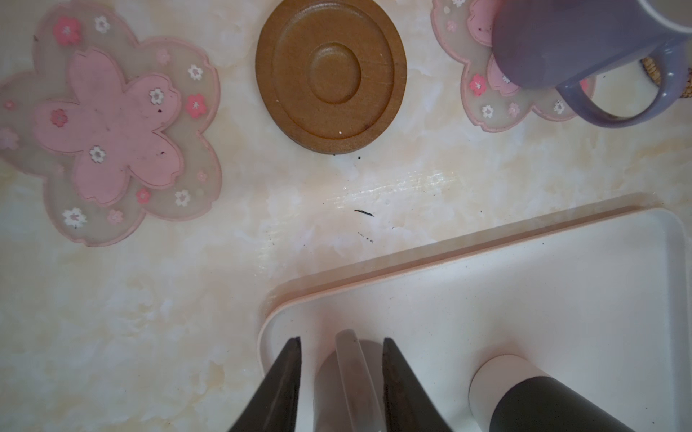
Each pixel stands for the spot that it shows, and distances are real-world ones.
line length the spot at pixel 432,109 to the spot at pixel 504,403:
21.8 cm
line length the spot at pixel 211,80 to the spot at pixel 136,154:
7.3 cm
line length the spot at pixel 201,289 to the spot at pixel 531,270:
27.6 cm
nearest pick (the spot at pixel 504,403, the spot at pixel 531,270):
the spot at pixel 504,403
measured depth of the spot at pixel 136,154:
17.3 cm
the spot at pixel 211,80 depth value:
17.5 cm
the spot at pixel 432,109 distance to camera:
19.4 cm
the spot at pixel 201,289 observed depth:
18.7 cm
